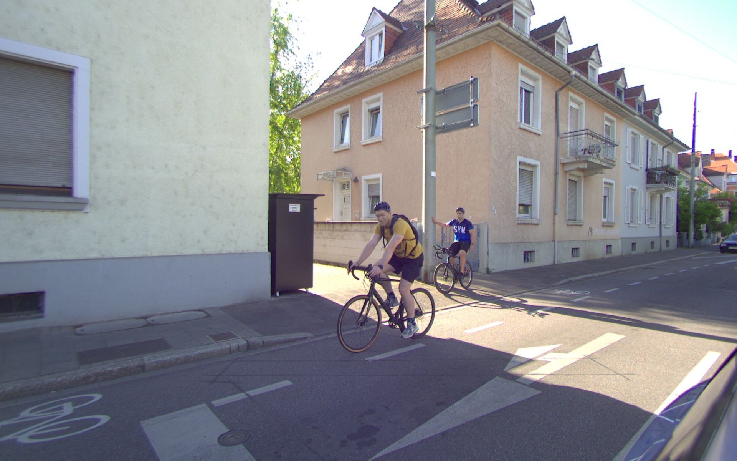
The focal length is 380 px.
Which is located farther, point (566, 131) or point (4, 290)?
point (566, 131)

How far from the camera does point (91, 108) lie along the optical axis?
544 centimetres

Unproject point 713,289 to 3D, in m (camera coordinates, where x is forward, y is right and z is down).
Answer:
(9.69, 8.90, 1.54)

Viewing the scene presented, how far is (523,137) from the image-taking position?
13282mm

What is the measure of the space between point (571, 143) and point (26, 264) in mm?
17426

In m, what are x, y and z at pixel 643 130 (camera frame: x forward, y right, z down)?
(22.30, 16.36, -5.35)

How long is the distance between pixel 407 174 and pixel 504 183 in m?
3.76

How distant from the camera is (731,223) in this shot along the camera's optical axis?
44.6 m

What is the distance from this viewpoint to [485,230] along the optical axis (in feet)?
39.4

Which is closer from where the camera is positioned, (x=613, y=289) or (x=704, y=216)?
(x=613, y=289)

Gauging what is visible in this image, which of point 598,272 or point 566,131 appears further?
point 566,131

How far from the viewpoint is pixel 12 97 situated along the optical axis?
5018 millimetres

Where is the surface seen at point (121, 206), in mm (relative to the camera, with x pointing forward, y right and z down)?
(5698, -3627, -279)

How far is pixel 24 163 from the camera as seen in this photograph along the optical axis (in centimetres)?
511

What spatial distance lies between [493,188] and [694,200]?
29510mm

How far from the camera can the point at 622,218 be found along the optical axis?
66.4ft

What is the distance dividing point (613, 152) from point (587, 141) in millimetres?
3998

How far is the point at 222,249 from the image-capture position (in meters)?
6.67

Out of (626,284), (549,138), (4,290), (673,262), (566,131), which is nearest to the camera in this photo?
(4,290)

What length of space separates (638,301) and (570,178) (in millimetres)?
9307

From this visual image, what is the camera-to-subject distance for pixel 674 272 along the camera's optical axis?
43.7 feet

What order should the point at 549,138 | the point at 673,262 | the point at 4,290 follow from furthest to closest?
the point at 673,262 > the point at 549,138 > the point at 4,290

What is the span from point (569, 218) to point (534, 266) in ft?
13.0
